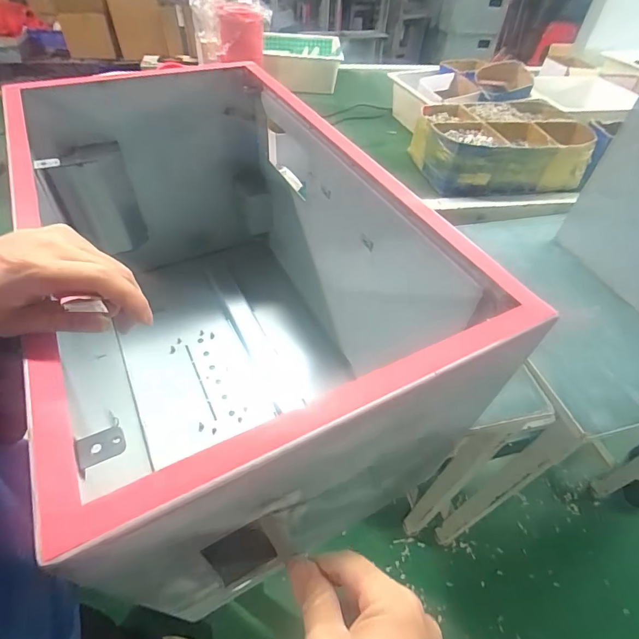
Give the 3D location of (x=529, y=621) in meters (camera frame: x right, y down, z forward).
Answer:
(0.530, 0.762, 0.978)

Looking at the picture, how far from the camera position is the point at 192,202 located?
29.21 inches

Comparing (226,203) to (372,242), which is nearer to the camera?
(372,242)

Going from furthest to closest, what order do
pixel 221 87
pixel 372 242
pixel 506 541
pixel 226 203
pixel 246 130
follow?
pixel 506 541, pixel 226 203, pixel 246 130, pixel 221 87, pixel 372 242

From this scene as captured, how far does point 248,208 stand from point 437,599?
108.4 centimetres

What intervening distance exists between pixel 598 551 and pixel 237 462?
4.380ft

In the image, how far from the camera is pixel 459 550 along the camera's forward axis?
1084 millimetres

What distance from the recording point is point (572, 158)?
93.2 centimetres

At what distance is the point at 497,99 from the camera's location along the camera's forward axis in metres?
1.064

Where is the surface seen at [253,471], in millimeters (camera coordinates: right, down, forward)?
(-31, 71, 181)

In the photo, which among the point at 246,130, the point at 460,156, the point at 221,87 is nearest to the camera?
the point at 221,87

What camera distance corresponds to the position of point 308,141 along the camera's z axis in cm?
46.6

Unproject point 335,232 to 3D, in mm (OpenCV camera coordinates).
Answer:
(20, -107, 481)

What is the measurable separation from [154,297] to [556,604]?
1225 mm

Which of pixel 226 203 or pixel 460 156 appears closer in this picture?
pixel 226 203

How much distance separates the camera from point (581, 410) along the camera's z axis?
1.870ft

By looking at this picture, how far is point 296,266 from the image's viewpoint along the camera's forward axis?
2.282ft

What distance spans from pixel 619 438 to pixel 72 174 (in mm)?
1456

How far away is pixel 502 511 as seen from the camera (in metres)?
1.187

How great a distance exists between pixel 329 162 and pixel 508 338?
0.297 m

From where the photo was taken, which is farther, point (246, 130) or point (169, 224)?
point (169, 224)

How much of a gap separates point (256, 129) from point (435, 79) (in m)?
0.780

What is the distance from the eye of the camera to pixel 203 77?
1.715 feet
